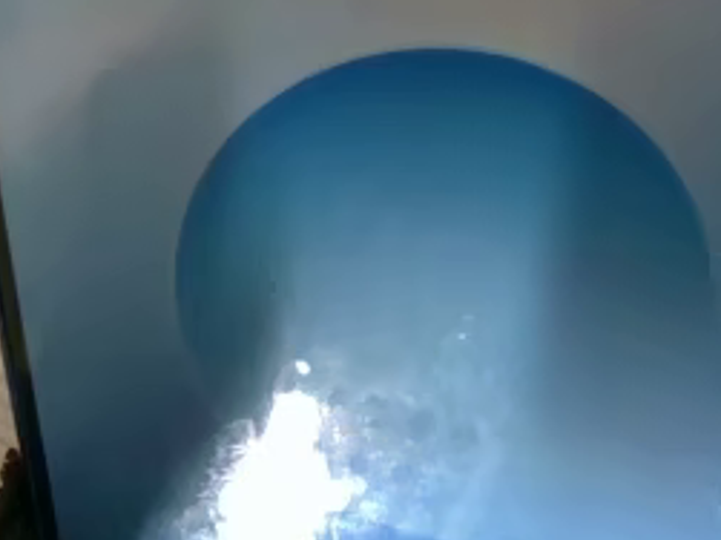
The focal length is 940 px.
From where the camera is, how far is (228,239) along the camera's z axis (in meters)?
0.080

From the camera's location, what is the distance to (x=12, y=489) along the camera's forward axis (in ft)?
0.306

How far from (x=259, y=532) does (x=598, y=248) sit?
0.042m

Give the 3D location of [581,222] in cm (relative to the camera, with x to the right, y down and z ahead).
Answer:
(1.9, -0.4, 7.7)

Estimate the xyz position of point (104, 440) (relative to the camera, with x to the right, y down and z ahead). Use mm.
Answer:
(-23, 15, 88)

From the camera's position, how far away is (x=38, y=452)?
8.9 centimetres

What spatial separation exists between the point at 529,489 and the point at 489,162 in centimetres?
3.3

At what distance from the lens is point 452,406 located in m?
0.085

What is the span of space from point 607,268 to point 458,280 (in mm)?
13

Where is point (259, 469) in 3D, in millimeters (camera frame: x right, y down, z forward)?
(-9, 18, 88)

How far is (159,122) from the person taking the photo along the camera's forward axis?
76mm

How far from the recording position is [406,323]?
0.082 metres

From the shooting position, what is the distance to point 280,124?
75mm

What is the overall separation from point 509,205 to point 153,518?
45mm

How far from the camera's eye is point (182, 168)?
78mm

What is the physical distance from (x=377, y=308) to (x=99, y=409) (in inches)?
1.07

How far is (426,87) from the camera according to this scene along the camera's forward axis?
0.073m
